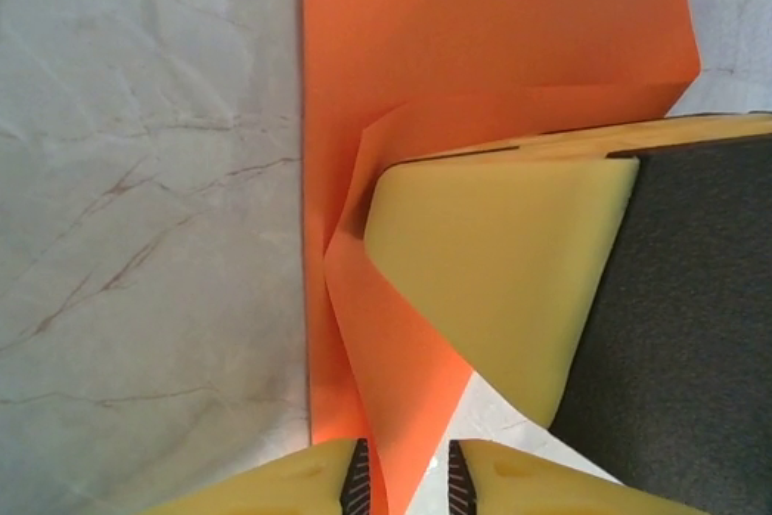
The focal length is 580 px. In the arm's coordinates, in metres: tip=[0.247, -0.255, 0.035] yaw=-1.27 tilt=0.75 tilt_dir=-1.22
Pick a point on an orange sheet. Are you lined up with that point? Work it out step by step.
Orange sheet: at (473, 16)
Going straight down, the gripper lands at: (338, 412)
Error right in the image ~ 0.031 m
Error up in the image ~ 0.066 m
Image right, in the arm's axes = (cos(yaw), sin(yaw)) = (cos(-1.27), sin(-1.27)) = (0.296, -0.955)
Image up, in the arm's axes = (-sin(yaw), cos(yaw)) = (0.955, 0.296)
Move = error right * image right + error up * image up = 0.031 * (0.296, -0.955) + 0.066 * (0.955, 0.296) = (0.072, -0.010) m
Goal = tip + move = (0.247, -0.255) + (0.072, -0.010) = (0.319, -0.265) m
Distance to move = sqrt(0.072**2 + (-0.010)**2) = 0.073 m
Lined up (within 0.02 m)? 0.073 >= 0.02, so no
